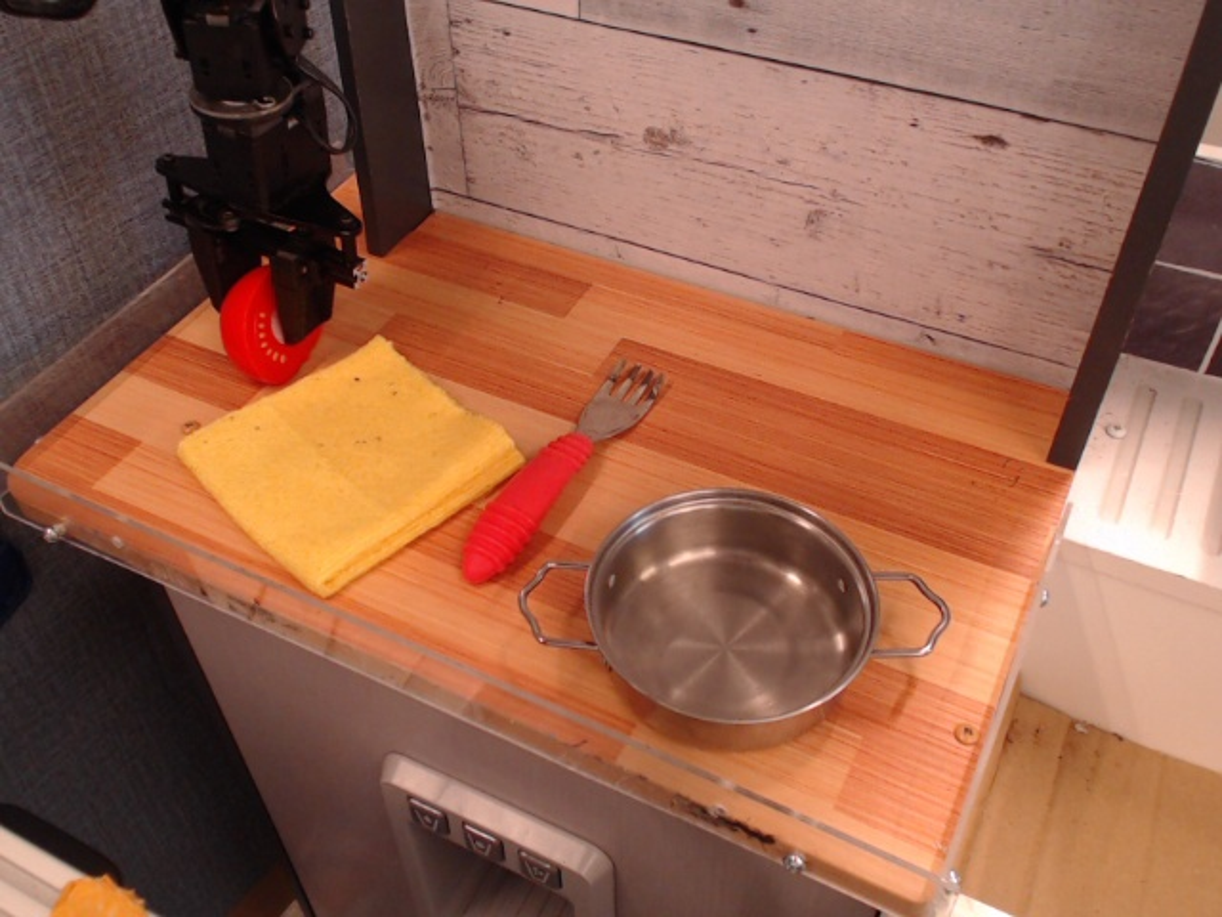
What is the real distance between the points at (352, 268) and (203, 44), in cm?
10.2
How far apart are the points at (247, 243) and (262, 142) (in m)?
0.058
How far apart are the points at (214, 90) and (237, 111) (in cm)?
1.2
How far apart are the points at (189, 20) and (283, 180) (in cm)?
7.3
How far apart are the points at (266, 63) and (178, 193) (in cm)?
9.5
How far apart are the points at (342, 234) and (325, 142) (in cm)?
5.2
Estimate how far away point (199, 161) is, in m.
0.507
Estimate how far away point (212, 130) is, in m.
0.466
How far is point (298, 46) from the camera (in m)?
0.462
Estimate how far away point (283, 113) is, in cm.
46.0
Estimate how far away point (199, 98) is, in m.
0.453
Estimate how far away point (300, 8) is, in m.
0.461
